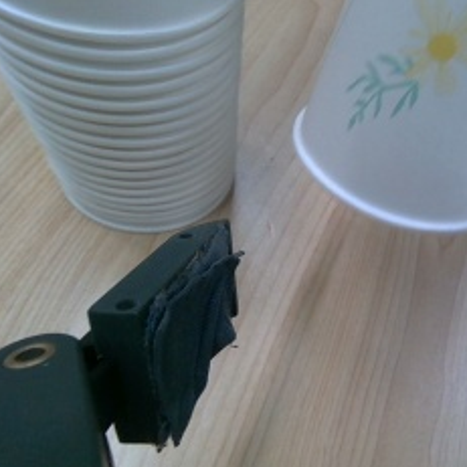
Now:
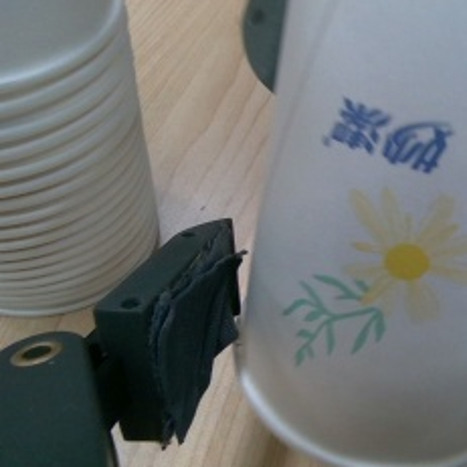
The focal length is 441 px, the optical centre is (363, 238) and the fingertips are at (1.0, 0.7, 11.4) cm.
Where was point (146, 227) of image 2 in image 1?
[229, 167]
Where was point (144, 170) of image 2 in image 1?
[234, 119]
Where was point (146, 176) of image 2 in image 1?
[235, 124]
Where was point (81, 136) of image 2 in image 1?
[199, 83]
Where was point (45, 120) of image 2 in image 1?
[170, 67]
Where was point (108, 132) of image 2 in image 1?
[216, 83]
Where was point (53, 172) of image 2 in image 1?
[170, 110]
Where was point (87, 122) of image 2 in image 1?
[205, 72]
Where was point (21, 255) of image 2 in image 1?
[134, 176]
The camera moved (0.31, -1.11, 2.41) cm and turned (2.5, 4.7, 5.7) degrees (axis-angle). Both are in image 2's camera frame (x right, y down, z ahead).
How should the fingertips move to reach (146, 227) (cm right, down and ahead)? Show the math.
Match in image 1: (229, 167)
Lens distortion: small
With the camera's turn undone = (229, 167) rotated by (-2.5, -4.7, -5.7) degrees = (184, 201)
Disparity in x = 184 - 146 = 38 px
Pixels from centre = 184 - 363 = -179 px
Depth = (focal length * move right - pixels from centre * move ahead) / disparity = (441 * 0.31 - (-179) * 2.41) / 38 = (136.71 - (-431.39)) / 38 = 568.1 / 38 = 15.0 cm
Right of the camera = (x - centre x) * depth / focal length = (146 - 363) * 15.0 / 441 = -7.4 cm
Down from the camera = (y - centre y) * depth / focal length = (227 - 238) * 15.0 / 441 = -0.4 cm
Offset = (right, down, depth) - fingertips = (-7.4, -0.4, 15.0) - (1.0, 0.7, 11.4) = (-8.4, -1.1, 3.6) cm
Would closing now pinch that exact spot? no
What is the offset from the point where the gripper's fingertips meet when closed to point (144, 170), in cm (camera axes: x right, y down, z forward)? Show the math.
Match in image 1: (234, 119)
Lens distortion: small
With the camera's turn undone = (234, 119) rotated by (-2.5, -4.7, -5.7) degrees = (185, 152)
Disparity in x = 185 - 144 = 41 px
Pixels from centre = 185 - 363 = -178 px
Depth = (focal length * move right - pixels from centre * move ahead) / disparity = (441 * 0.31 - (-178) * 2.41) / 41 = (136.71 - (-428.98)) / 41 = 565.69 / 41 = 13.8 cm
Right of the camera = (x - centre x) * depth / focal length = (144 - 363) * 13.8 / 441 = -6.9 cm
Down from the camera = (y - centre y) * depth / focal length = (170 - 238) * 13.8 / 441 = -2.1 cm
Offset = (right, down, depth) - fingertips = (-6.9, -2.1, 13.8) - (1.0, 0.7, 11.4) = (-7.9, -2.8, 2.4) cm
Would closing now pinch that exact spot? no
